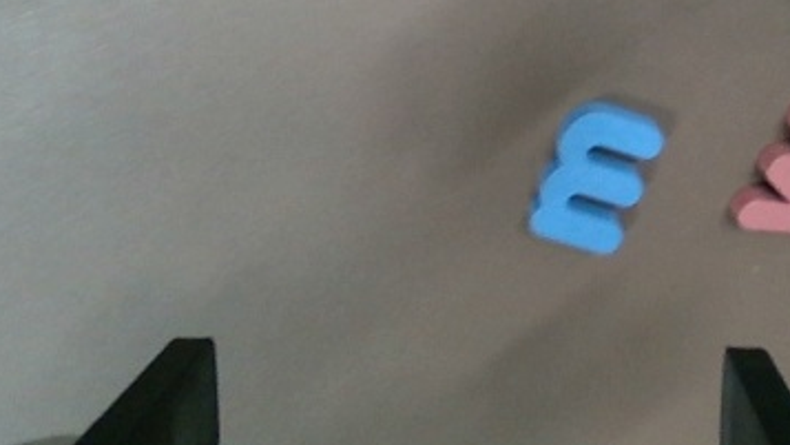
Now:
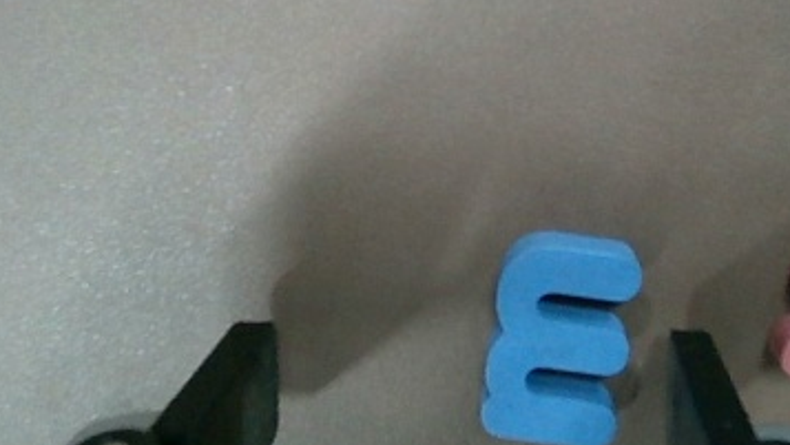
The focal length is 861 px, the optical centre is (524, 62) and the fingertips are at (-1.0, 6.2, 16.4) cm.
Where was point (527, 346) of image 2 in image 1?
[573, 178]
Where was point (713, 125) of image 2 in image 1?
[731, 51]
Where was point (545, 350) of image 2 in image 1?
[585, 183]
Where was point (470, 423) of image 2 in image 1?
[516, 219]
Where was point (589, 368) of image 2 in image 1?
[612, 200]
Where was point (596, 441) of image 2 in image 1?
[605, 247]
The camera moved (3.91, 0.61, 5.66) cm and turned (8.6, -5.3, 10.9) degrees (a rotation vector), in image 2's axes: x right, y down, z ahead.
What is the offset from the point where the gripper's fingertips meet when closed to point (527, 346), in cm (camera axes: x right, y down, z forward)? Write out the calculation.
In image 1: (573, 178)
Lens distortion: small
Corrected for the turn = (573, 178) rotated by (-8.6, 5.3, -10.9) degrees = (691, 295)
Disparity in x = 691 − 527 = 164 px
Pixels from centre = 691 − 524 = 167 px
Depth = (focal length × move right − pixels from centre × move ahead) / disparity = (861 × 3.91 − 167 × 5.66) / 164 = (3366.51 − 945.22) / 164 = 2421.29 / 164 = 14.8 cm
Right of the camera = (x − centre x) × depth / focal length = (527 − 524) × 14.8 / 861 = 0.1 cm
Down from the camera = (y − centre y) × depth / focal length = (346 − 62) × 14.8 / 861 = 4.9 cm
From the fingertips = (right, down, depth) − fingertips = (0.1, 4.9, 14.8) − (-1.0, 6.2, 16.4) = (1.1, -1.3, -1.6) cm
Would the fingertips close on that exact spot? maybe
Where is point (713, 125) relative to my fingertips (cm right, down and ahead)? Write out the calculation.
In image 1: (731, 51)
Lens distortion: small
Corrected for the turn = (731, 51) rotated by (-8.6, 5.3, -10.9) degrees = (825, 133)
Disparity in x = 825 − 713 = 112 px
Pixels from centre = 825 − 524 = 301 px
Depth = (focal length × move right − pixels from centre × move ahead) / disparity = (861 × 3.91 − 301 × 5.66) / 112 = (3366.51 − 1703.66) / 112 = 1662.85 / 112 = 14.8 cm
Right of the camera = (x − centre x) × depth / focal length = (713 − 524) × 14.8 / 861 = 3.2 cm
Down from the camera = (y − centre y) × depth / focal length = (125 − 62) × 14.8 / 861 = 1.1 cm
From the fingertips = (right, down, depth) − fingertips = (3.2, 1.1, 14.8) − (-1.0, 6.2, 16.4) = (4.2, -5.1, -1.6) cm
Would the fingertips close on that exact spot? no
